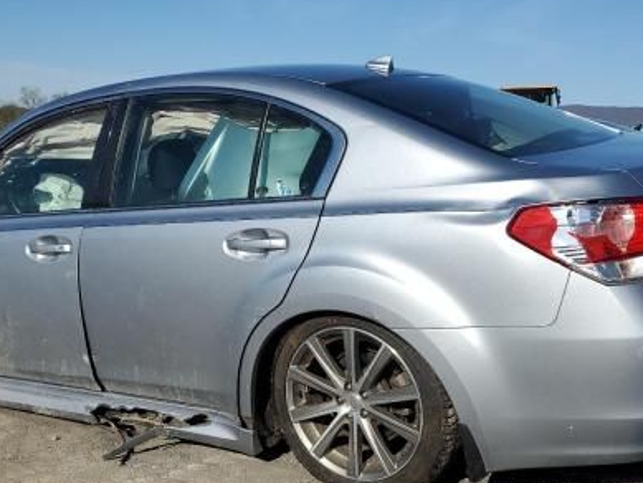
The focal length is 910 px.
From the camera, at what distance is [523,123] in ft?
12.0

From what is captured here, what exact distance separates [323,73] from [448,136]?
2.61ft

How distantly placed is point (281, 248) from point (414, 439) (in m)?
0.82

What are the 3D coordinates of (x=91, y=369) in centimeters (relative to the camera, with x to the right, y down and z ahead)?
(-98, 55, 383)

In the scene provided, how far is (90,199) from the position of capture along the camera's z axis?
388cm

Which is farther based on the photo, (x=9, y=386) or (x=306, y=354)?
(x=9, y=386)

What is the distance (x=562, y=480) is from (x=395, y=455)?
0.69m

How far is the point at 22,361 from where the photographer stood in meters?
4.06

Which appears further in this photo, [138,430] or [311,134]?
[138,430]

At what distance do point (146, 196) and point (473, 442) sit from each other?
1.67 metres

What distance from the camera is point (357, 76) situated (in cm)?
373

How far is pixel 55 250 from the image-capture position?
384 centimetres

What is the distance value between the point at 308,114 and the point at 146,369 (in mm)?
1219

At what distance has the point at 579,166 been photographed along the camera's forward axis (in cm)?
299

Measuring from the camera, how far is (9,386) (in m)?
4.14

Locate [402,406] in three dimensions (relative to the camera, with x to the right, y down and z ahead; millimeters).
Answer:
(289, 586, 3222)

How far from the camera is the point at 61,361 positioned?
3913 mm

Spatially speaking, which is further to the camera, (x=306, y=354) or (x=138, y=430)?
(x=138, y=430)

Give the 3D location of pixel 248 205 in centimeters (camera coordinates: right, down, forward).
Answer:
(-27, -13, 342)

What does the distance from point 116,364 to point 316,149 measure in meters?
1.25

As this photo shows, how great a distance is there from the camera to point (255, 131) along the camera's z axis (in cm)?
356
